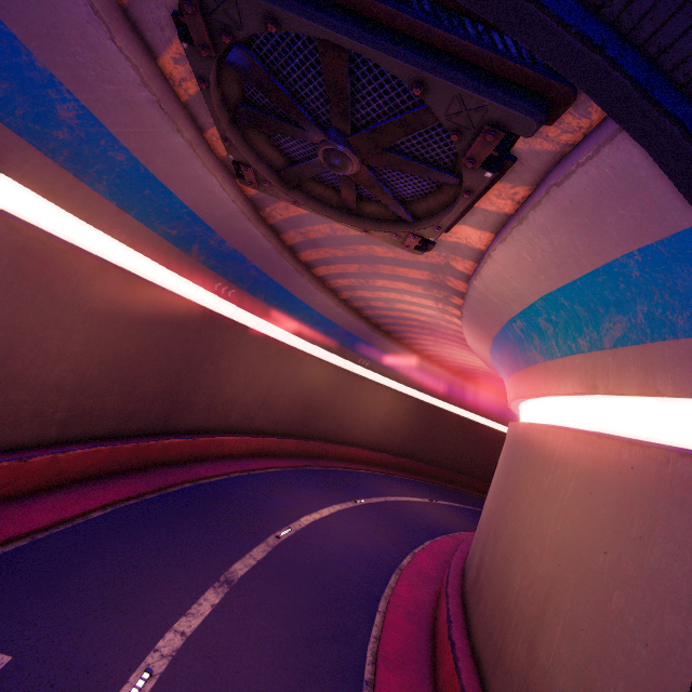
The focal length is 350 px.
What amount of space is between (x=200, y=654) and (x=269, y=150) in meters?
11.8

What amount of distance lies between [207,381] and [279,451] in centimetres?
918

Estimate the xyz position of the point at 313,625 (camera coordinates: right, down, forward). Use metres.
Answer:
(-0.95, 8.07, 9.98)

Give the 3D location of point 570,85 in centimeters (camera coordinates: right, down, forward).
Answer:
(275, -319, 424)

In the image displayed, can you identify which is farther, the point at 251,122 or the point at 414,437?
the point at 414,437

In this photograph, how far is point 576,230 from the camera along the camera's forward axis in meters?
5.95

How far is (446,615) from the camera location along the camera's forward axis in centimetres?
1064

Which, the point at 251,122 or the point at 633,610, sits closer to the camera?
the point at 633,610

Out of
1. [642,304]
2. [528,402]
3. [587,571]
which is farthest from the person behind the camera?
[528,402]

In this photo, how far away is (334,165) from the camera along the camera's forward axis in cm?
688

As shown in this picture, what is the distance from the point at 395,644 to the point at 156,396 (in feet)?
42.5

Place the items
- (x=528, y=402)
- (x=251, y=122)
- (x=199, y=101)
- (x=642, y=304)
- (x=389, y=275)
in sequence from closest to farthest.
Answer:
(x=642, y=304) → (x=251, y=122) → (x=199, y=101) → (x=528, y=402) → (x=389, y=275)

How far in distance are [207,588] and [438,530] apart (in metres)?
16.7

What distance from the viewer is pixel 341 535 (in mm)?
16328

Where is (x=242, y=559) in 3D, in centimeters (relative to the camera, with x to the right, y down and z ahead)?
(-352, 727, 1178)

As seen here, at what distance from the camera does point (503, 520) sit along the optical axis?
33.8ft

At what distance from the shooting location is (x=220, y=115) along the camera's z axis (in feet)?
22.9

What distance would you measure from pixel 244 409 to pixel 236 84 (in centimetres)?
1793

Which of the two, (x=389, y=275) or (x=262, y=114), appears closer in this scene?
(x=262, y=114)

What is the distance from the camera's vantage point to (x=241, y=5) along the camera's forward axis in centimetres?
443

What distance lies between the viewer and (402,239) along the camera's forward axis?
9.14 meters

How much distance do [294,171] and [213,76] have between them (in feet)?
8.20

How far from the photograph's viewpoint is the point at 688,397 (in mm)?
5207
